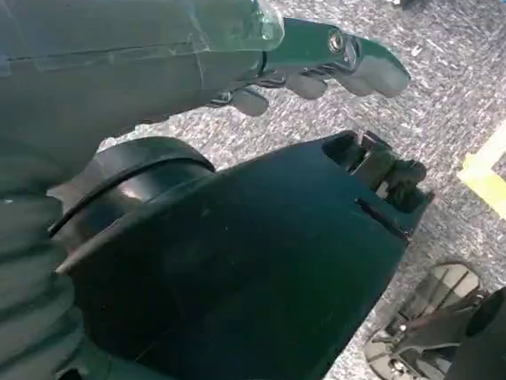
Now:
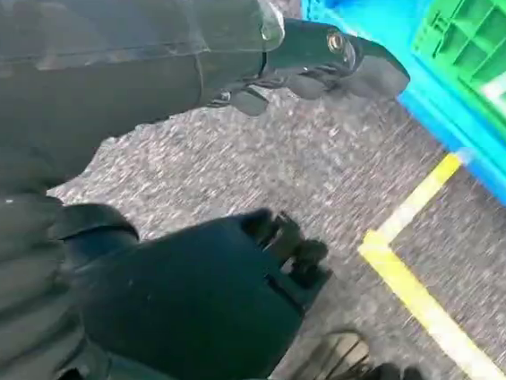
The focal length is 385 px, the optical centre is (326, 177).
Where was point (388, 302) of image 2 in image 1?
[497, 230]
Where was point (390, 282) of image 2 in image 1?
[498, 208]
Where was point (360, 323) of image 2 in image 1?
[467, 254]
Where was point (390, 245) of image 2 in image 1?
[494, 167]
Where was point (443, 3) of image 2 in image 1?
out of view
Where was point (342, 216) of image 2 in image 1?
[436, 142]
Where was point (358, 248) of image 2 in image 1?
[457, 175]
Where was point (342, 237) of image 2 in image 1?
[438, 164]
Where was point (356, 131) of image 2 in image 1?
[443, 46]
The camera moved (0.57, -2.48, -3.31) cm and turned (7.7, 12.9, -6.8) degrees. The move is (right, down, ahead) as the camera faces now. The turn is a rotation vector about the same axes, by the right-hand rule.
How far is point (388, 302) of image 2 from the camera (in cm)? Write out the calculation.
In image 1: (497, 230)
Lens distortion: small
Without the rotation = (497, 230) rotated by (-7.7, -12.9, 6.8) degrees = (395, 293)
Parallax in y = 293 − 302 = -9 px, too small to triangulate
Depth by eye ≈ 61.0 cm
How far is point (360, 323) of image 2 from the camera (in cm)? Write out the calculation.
In image 1: (467, 254)
Lens distortion: small
Without the rotation = (467, 254) rotated by (-7.7, -12.9, 6.8) degrees = (365, 315)
Parallax in y = 315 − 323 = -8 px, too small to triangulate
Depth by eye ≈ 60.5 cm
